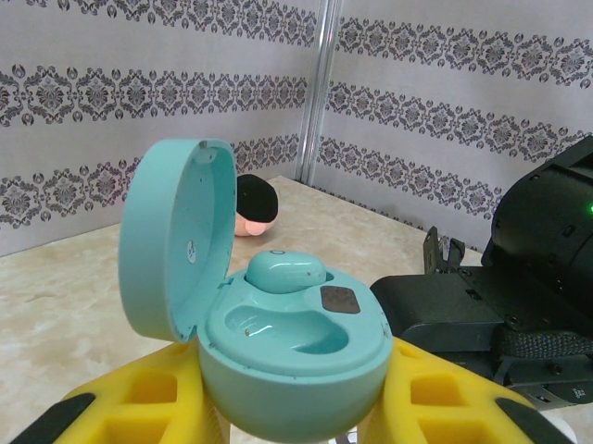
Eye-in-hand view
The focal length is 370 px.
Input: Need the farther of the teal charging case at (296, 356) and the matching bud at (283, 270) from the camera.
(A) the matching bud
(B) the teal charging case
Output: A
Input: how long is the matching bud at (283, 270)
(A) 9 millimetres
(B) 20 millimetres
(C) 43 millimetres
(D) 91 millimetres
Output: B
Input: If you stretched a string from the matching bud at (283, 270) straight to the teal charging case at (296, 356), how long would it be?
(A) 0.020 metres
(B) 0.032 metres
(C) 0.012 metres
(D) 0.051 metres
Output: B
